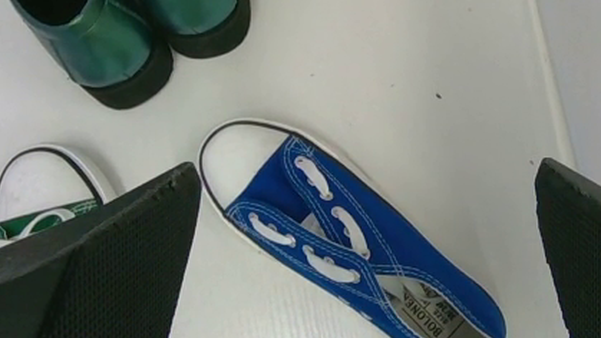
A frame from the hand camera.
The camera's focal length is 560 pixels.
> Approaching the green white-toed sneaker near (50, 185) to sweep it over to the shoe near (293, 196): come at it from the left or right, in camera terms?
left
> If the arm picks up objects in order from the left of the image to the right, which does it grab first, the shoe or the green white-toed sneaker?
the green white-toed sneaker
